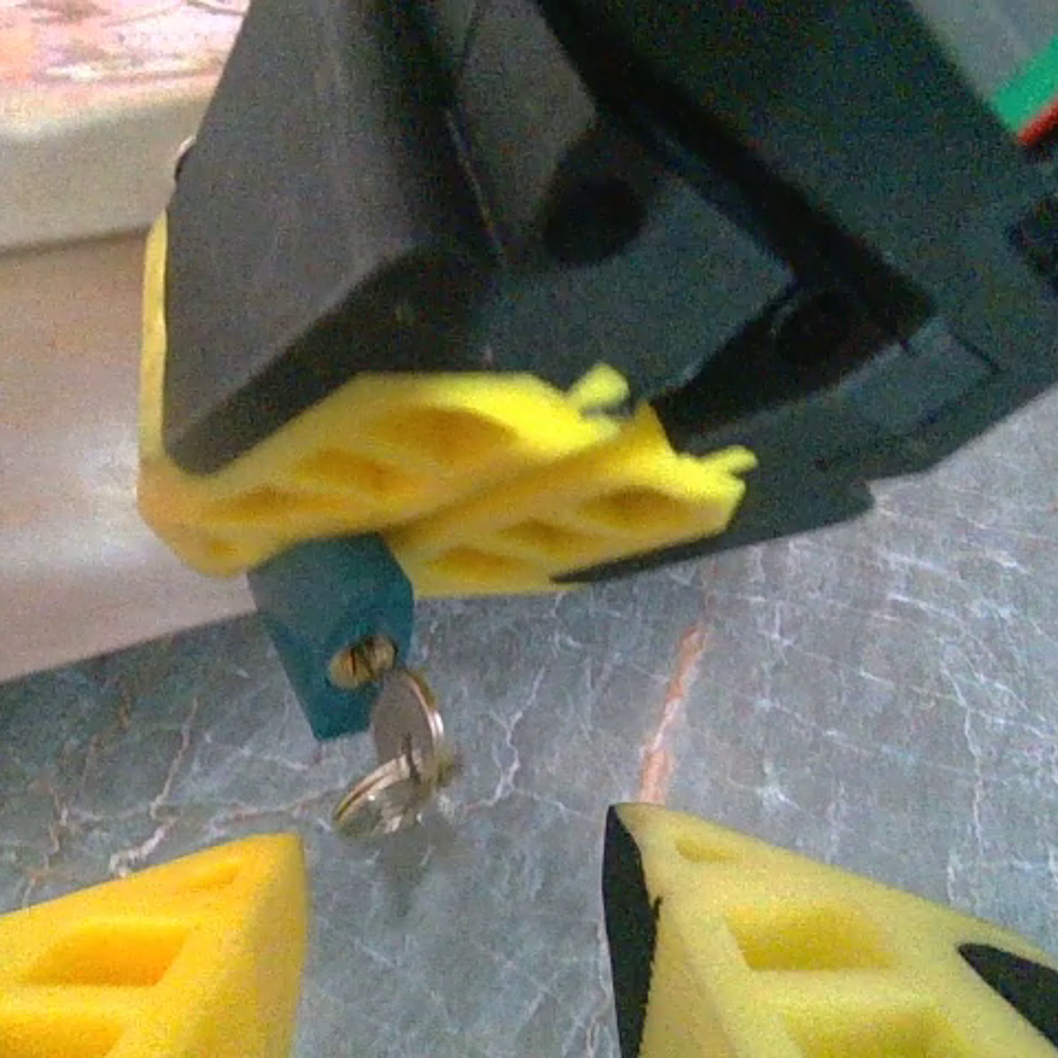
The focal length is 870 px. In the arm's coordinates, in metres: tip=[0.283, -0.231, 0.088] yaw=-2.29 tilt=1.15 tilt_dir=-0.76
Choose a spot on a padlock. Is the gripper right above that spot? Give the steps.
Padlock: pixel (333, 640)
Where the gripper would land: (422, 1006)
Offset right in the image ≈ -0.014 m
Offset up in the image ≈ 0.014 m
Image right, in the arm's axes = (cos(yaw), sin(yaw)) = (cos(-2.29), sin(-2.29)) = (-0.659, -0.752)
Image up, in the arm's axes = (-sin(yaw), cos(yaw)) = (0.752, -0.659)
Move = offset right × image right + offset up × image up = -0.014 × (-0.659, -0.752) + 0.014 × (0.752, -0.659) = (0.020, 0.001) m
Target = tip + move = (0.283, -0.231) + (0.020, 0.001) = (0.303, -0.230) m
Length of the move = √(0.020² + 0.001²) = 0.02002 m
Lined up (within 0.02 m)? 0.02002 ≥ 0.02, so no
